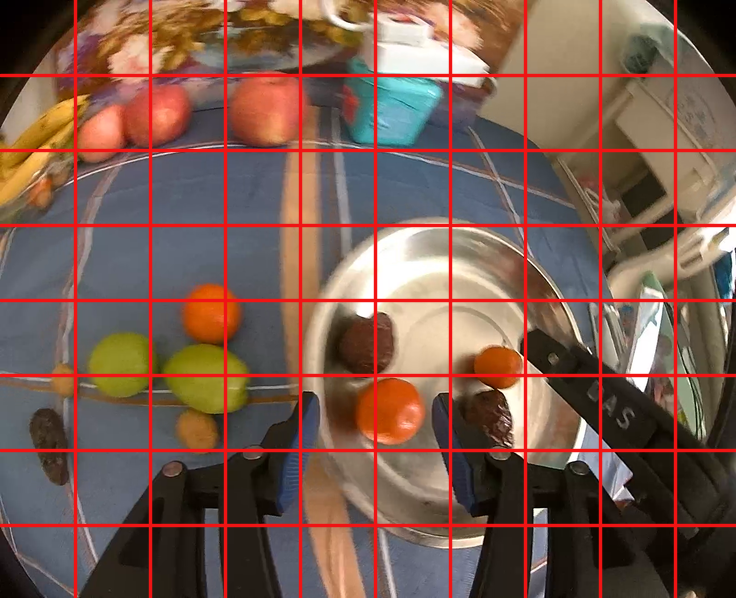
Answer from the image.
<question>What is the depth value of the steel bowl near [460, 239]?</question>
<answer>~8.0 in</answer>
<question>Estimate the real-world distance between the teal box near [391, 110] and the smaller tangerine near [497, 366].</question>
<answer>~9.4 in</answer>
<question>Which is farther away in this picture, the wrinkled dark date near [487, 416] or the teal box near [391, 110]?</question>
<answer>The teal box</answer>
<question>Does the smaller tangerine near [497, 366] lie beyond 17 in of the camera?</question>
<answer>No</answer>
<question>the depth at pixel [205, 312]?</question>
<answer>~5.4 in</answer>
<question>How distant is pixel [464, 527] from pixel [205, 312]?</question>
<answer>~8.0 in</answer>
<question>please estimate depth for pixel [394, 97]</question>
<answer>~7.6 in</answer>
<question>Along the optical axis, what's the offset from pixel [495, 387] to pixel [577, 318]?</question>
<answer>~3.1 in</answer>
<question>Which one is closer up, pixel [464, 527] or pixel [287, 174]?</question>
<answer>Pixel [464, 527]</answer>
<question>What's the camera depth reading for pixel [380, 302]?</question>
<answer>~7.5 in</answer>
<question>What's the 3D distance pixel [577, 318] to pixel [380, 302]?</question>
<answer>~9.2 in</answer>
